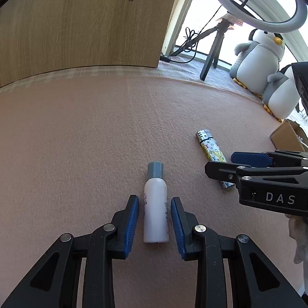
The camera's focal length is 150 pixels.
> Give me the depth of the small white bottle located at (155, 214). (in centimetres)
11.2 cm
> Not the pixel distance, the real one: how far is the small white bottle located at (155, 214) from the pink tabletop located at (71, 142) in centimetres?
11.5 cm
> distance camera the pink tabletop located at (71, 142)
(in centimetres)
13.9 cm
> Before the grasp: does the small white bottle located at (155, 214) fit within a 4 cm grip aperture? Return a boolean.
True
